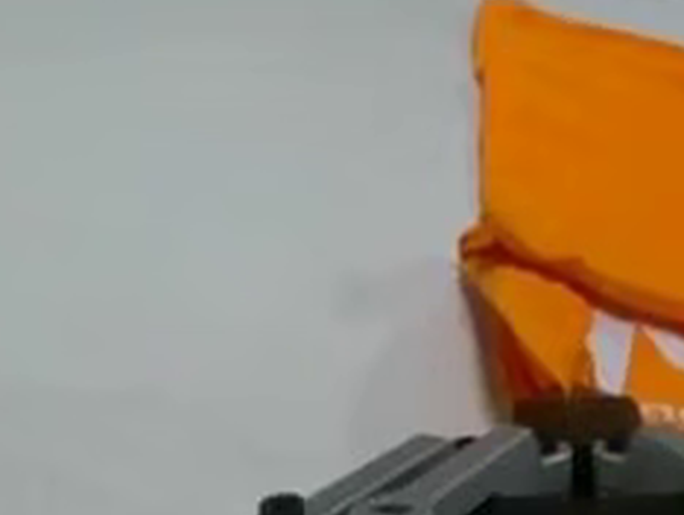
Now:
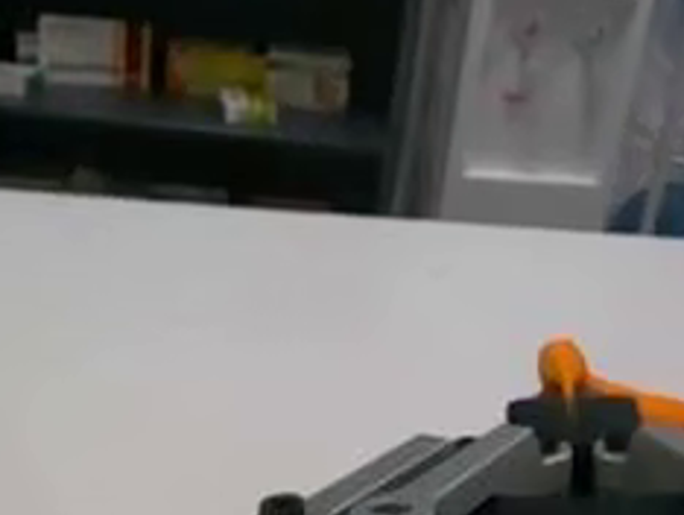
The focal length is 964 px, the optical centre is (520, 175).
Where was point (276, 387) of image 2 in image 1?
[361, 53]
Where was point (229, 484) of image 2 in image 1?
[313, 109]
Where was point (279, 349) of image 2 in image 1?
[366, 28]
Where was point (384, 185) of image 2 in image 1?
hidden
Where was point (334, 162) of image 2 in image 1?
out of view
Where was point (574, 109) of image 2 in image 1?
out of view
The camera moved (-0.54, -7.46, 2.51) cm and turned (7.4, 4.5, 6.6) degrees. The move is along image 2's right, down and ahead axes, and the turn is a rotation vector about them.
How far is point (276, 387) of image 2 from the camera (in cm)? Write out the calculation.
Same point in image 1: (361, 53)
Lens distortion: small
Corrected for the turn = (361, 53) rotated by (-7.4, -4.5, -6.6) degrees = (277, 201)
Disparity in y = 201 - 387 = -186 px
Pixels from centre = 201 - 175 = 26 px
Depth = (focal length * move down - pixels from centre * move ahead) / disparity = (964 * (-7.46) - 26 * 2.51) / (-186) = (-7191.44 - 65.26) / (-186) = -7256.7 / (-186) = 39.0 cm
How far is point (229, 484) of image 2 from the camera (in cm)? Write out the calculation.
Same point in image 1: (313, 109)
Lens distortion: small
Corrected for the turn = (313, 109) rotated by (-7.4, -4.5, -6.6) degrees = (233, 263)
Disparity in y = 263 - 484 = -221 px
Pixels from centre = 263 - 175 = 88 px
Depth = (focal length * move down - pixels from centre * move ahead) / disparity = (964 * (-7.46) - 88 * 2.51) / (-221) = (-7191.44 - 220.88) / (-221) = -7412.32 / (-221) = 33.5 cm
